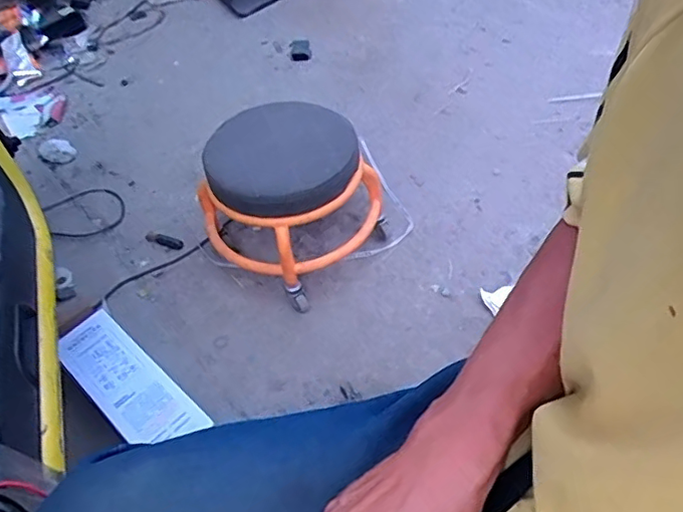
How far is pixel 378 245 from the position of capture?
3.702 feet

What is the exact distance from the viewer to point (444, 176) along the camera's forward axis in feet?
4.108

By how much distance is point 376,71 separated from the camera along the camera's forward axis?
1.520m

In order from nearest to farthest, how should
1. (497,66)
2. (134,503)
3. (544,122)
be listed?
(134,503) < (544,122) < (497,66)

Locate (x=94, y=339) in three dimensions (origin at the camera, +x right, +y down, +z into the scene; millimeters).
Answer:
(-399, 136, 948)

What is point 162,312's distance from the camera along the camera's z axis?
1022mm

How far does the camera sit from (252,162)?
0.973 metres

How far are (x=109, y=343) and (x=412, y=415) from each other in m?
0.648

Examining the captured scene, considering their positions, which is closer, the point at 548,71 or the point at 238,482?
the point at 238,482

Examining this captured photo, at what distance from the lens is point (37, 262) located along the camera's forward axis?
0.779m

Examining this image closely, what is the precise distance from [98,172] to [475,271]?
31.64 inches

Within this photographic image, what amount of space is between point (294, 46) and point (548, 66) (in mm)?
670

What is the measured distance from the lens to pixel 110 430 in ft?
2.738

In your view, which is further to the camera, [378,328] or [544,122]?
[544,122]

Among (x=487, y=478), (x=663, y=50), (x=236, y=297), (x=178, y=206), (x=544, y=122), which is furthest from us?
(x=544, y=122)

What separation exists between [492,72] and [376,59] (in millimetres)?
306

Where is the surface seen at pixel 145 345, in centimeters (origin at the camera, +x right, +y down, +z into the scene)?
(-32.2, 14.7, 95.9)

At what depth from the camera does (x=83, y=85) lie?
1447mm

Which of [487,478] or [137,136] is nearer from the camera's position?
[487,478]

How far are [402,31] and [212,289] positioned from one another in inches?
39.55

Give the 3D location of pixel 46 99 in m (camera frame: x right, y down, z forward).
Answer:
(-0.704, -0.373, 1.399)

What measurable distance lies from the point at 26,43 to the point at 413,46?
98.7 centimetres

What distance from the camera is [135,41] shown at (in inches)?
64.62
